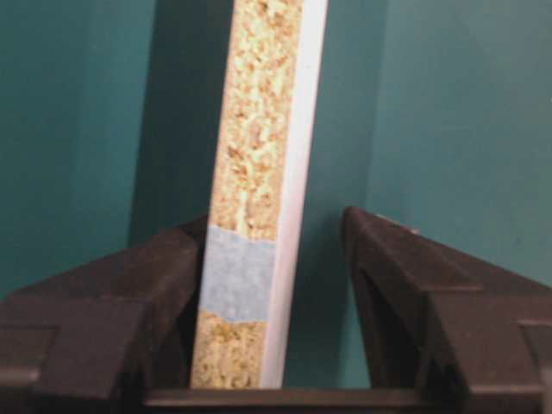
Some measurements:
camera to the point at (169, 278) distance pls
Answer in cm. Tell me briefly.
Roughly 9.1cm.

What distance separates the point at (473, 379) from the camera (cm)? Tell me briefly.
The camera is 6.3cm from the point at (473, 379).

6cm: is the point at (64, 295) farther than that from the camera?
Yes.

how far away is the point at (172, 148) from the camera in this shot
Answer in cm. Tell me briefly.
The camera is 17.3cm from the point at (172, 148).

